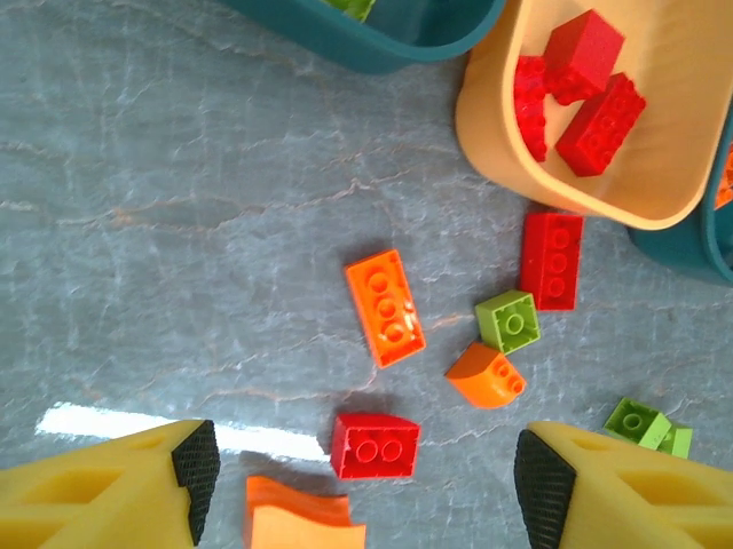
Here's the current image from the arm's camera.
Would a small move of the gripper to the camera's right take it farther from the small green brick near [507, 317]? no
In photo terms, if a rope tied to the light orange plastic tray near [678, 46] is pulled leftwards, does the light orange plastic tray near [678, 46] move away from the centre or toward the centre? toward the centre
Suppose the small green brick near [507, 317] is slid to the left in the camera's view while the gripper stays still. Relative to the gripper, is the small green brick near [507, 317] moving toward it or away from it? toward it
